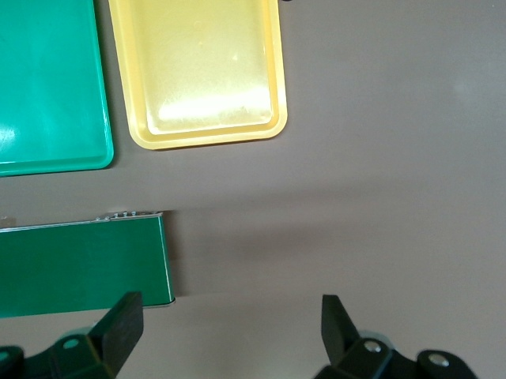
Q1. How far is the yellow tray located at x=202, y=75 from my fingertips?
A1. 44.6 centimeters

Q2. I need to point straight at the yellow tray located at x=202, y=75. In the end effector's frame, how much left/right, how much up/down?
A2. left by 7.5 centimeters and up by 21.4 centimeters

